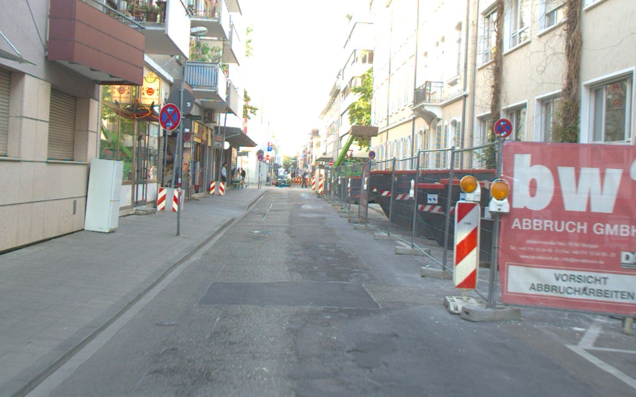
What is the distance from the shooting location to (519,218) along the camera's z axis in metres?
8.66

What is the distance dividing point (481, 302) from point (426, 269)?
3.58 meters

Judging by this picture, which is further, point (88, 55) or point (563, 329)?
point (88, 55)

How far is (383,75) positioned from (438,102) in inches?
867

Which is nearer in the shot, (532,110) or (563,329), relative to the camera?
(563,329)

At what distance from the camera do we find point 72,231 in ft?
49.7

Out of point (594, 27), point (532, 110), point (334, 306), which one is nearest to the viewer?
point (334, 306)

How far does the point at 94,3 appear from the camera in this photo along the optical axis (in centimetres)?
1650

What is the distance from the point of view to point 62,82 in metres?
14.0

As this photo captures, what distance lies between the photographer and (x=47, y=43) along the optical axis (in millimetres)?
13042

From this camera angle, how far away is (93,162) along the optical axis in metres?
16.6

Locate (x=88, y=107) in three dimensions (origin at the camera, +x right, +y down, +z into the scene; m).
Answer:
(-4.92, -1.87, 16.16)

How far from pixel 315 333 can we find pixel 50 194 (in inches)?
300

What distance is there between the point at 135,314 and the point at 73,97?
23.5 feet

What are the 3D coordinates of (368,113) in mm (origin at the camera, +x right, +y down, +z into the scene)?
(4711, -7548, 70886)

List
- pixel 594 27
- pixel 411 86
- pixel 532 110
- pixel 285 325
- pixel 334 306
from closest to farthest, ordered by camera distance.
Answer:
pixel 285 325 → pixel 334 306 → pixel 594 27 → pixel 532 110 → pixel 411 86

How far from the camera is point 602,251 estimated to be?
8.43m

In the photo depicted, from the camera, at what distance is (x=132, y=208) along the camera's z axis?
2562cm

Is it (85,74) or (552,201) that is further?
(85,74)

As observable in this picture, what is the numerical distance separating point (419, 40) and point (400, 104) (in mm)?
6862

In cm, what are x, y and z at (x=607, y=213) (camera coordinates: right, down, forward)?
(318, 15, 841)

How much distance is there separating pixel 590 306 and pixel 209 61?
2477 cm

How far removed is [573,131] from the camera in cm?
1902
